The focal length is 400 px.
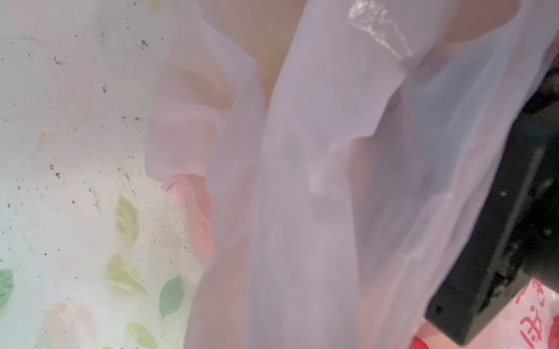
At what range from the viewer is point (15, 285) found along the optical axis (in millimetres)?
276

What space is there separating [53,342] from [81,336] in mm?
22

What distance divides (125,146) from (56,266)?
9.1 cm

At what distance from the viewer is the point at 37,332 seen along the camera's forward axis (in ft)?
0.902

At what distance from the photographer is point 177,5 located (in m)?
0.250

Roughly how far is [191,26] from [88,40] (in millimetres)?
69

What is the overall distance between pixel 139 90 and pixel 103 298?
0.130 meters

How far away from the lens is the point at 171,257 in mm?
257

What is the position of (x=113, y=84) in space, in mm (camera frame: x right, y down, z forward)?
(-106, -53, 259)

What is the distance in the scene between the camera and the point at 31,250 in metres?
0.273

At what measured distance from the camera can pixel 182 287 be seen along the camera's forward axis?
0.256 m

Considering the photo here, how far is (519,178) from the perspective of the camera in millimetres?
102

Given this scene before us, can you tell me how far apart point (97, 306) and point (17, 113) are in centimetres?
13.2

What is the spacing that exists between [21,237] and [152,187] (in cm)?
10.2

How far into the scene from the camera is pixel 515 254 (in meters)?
0.110

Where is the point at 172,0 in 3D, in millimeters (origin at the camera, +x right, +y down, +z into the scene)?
(-66, -98, 251)

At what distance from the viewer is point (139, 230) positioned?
260 mm

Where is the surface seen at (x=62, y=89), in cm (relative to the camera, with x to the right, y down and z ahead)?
(-14.2, -5.1, 26.5)
